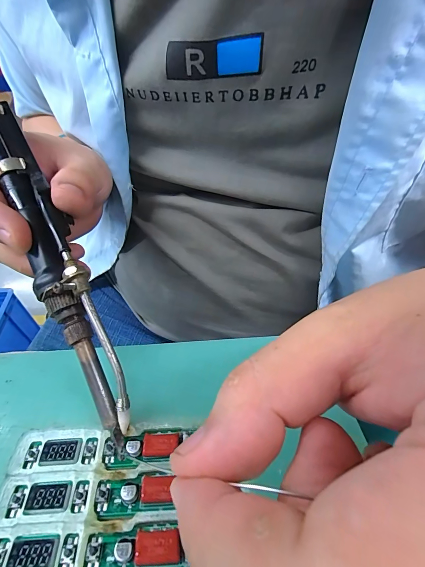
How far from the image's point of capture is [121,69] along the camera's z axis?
18.0 cm

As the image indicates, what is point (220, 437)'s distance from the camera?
75 mm

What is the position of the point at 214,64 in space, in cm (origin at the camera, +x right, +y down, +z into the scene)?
(0.0, -12.2, 15.8)

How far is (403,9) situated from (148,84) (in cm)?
13.2

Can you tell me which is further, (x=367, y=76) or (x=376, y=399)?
(x=367, y=76)

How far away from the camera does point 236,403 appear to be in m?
0.079

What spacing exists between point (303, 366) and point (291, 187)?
0.161m

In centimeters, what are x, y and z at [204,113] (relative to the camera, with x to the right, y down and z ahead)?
(-0.6, -11.1, 18.5)

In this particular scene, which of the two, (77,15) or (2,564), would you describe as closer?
(2,564)

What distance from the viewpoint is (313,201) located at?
8.28 inches

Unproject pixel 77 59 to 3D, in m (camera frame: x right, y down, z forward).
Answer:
(-0.091, -0.151, 0.183)

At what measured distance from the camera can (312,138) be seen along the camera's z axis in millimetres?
184

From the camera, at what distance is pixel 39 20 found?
0.184 meters

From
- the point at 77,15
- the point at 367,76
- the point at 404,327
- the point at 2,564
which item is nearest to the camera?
the point at 404,327

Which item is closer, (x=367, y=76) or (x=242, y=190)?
(x=367, y=76)

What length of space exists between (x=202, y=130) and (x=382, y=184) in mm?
116

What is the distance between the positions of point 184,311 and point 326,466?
22.3 cm

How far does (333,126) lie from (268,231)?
7.9cm

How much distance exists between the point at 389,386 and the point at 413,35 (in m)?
0.151

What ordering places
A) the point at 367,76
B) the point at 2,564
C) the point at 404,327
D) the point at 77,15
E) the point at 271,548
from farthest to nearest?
1. the point at 77,15
2. the point at 367,76
3. the point at 2,564
4. the point at 404,327
5. the point at 271,548

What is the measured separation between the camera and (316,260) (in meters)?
0.237

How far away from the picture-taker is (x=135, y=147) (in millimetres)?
220

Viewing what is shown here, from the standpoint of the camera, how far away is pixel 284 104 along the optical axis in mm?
172
